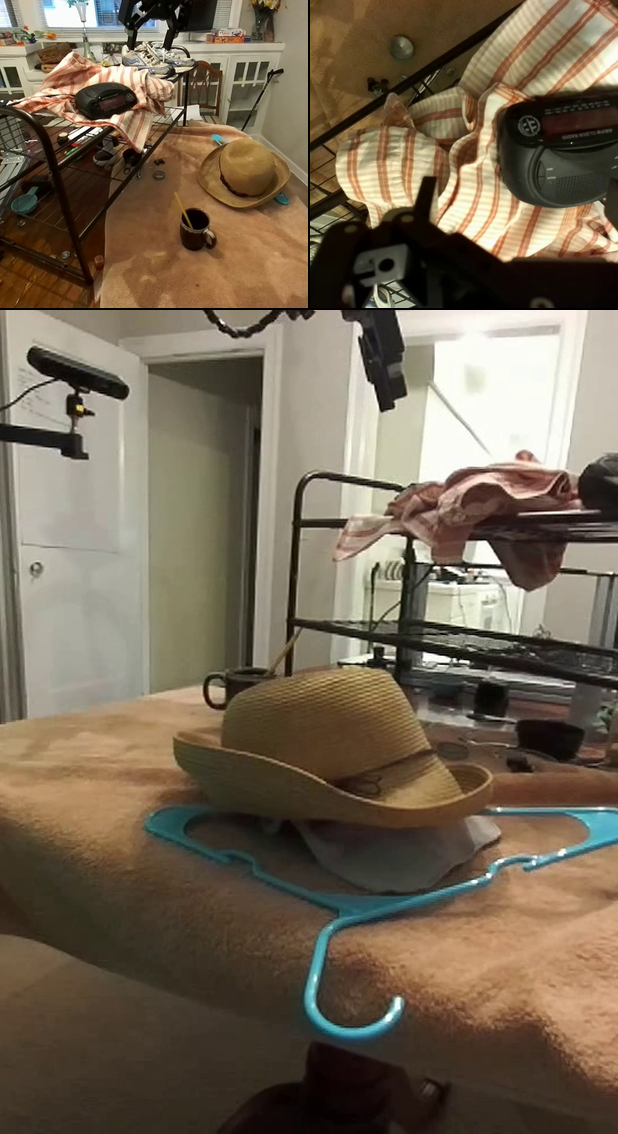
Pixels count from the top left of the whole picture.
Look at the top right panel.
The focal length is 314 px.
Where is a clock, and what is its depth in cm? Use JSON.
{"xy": [574, 150], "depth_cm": 26.5}
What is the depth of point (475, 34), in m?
0.43
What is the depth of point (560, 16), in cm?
28.1
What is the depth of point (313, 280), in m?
0.09
